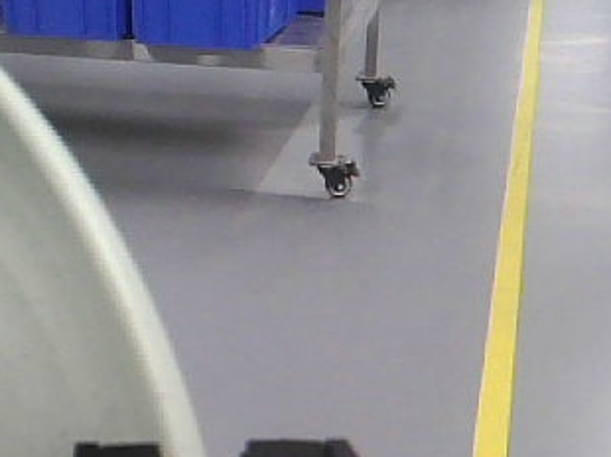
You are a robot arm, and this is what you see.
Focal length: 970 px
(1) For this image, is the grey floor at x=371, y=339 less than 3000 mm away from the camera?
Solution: yes
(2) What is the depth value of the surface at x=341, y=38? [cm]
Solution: 248 cm
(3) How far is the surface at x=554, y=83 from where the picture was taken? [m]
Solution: 3.22 m
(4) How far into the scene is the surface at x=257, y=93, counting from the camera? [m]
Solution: 3.16 m
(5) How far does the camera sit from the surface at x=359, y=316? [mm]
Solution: 2003 mm
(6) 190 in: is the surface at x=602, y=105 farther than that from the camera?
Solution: no
